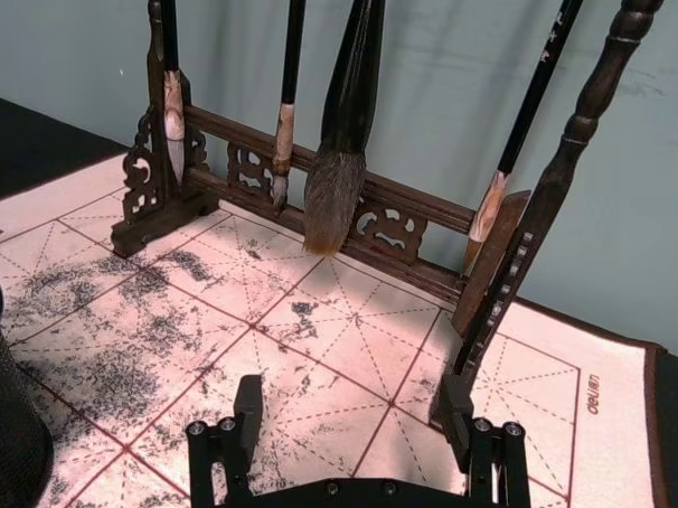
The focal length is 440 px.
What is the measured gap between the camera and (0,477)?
0.536ft

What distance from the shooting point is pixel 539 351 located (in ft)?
0.992

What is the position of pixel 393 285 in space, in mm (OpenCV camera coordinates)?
(41, 24, 335)

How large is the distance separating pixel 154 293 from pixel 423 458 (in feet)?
0.643

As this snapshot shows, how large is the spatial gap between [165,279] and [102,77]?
26.2cm

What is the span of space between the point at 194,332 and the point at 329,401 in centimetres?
9.4

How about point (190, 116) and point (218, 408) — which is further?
point (190, 116)

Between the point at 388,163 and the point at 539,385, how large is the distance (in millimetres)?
193

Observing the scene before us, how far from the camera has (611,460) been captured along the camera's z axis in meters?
0.243

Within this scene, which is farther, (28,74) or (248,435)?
(28,74)

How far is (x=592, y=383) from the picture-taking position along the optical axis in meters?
0.286

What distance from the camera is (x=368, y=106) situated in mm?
211

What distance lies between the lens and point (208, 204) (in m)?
0.370

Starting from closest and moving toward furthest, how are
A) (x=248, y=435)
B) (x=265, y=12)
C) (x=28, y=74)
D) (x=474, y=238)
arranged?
(x=248, y=435), (x=474, y=238), (x=265, y=12), (x=28, y=74)

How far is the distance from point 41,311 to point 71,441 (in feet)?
0.321

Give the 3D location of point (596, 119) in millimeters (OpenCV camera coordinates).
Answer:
(107, -56, 183)

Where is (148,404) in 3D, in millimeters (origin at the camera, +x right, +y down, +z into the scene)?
(-100, 79, 229)

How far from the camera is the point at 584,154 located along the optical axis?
293 mm

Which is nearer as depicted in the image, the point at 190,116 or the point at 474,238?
the point at 474,238

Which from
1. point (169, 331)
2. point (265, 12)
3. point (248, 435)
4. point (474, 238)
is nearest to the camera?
point (248, 435)

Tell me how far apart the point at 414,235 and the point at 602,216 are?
0.493 ft

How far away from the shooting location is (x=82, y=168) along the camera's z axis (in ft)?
1.315

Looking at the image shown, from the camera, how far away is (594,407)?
0.271 meters
